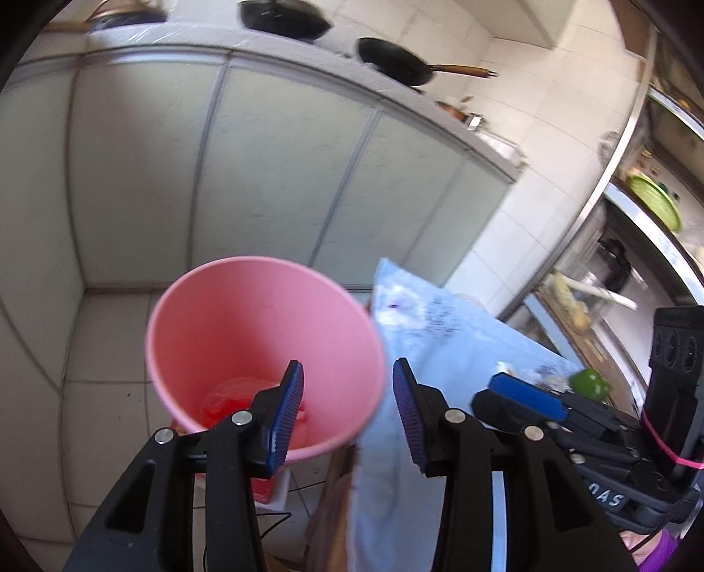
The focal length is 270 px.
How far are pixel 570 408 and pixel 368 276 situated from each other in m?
0.969

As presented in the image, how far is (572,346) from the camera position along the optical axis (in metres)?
0.507

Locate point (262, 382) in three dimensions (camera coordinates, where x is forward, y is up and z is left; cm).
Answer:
(40.0, -13.2, 13.8)

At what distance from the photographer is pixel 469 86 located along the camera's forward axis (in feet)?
3.476

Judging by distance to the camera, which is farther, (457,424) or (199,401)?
(199,401)

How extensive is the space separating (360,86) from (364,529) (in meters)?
0.773

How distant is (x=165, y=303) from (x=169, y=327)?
0.023 m

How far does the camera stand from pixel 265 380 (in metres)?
0.404

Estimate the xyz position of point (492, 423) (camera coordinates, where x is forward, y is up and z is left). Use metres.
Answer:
(0.122, -0.067, -0.077)

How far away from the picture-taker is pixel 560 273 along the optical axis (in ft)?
1.953

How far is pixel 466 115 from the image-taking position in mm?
1011

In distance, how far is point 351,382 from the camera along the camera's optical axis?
28.4cm

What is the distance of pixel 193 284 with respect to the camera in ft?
0.814

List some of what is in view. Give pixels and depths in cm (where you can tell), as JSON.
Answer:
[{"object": "pink bin", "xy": [263, 334], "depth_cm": 36.7}, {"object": "metal shelf", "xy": [616, 198]}]

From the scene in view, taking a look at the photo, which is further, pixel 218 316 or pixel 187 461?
pixel 218 316

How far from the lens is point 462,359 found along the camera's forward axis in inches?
13.14

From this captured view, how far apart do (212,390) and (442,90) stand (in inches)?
62.39

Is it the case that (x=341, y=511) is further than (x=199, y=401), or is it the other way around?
(x=199, y=401)
